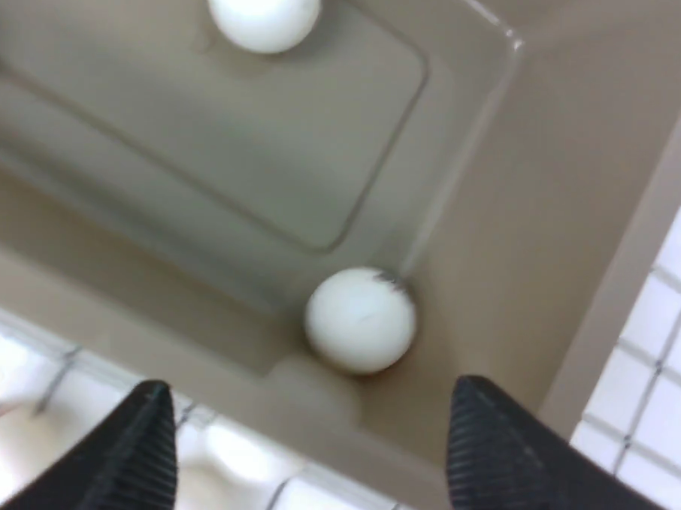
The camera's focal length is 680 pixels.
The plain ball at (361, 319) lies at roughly 0.242 m from the camera.
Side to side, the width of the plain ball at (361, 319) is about 0.040 m.
